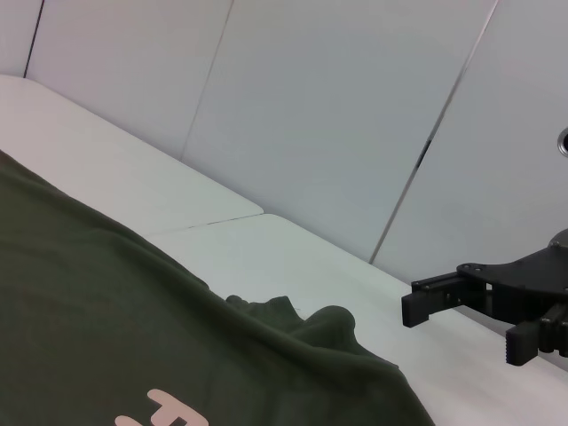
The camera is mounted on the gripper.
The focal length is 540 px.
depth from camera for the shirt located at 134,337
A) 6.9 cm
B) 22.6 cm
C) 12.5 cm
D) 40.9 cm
D)

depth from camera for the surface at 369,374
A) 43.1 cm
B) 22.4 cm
A)

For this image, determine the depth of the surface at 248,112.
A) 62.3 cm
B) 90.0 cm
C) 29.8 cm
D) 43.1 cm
B)

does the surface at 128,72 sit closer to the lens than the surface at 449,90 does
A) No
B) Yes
A)

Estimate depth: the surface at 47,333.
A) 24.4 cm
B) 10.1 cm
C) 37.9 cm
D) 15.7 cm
C)

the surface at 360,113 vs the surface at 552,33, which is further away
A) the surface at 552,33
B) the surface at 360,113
B)

